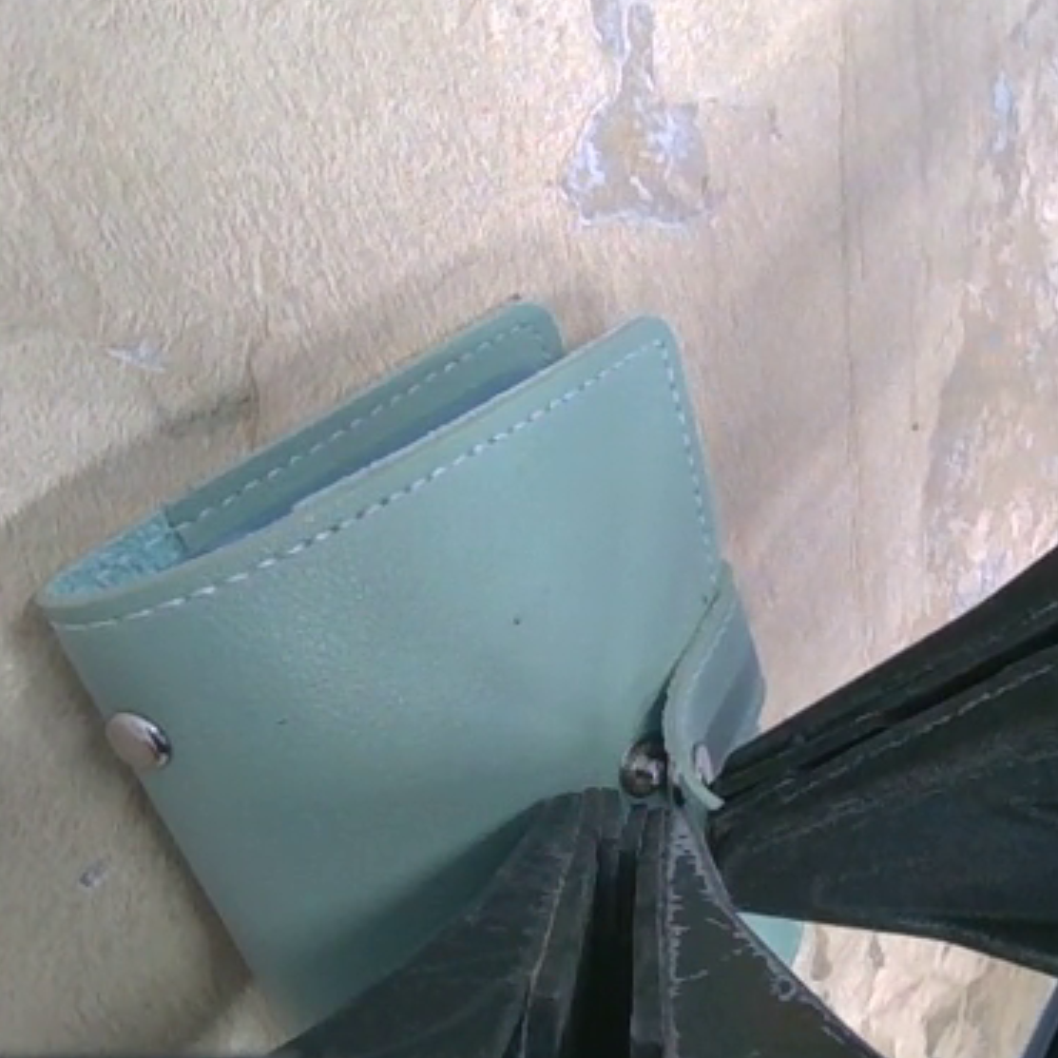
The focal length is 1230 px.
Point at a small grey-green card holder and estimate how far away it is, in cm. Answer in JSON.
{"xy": [389, 637], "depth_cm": 12.5}
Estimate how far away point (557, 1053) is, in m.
0.077
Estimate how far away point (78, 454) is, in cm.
12.0
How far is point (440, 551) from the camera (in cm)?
12.7
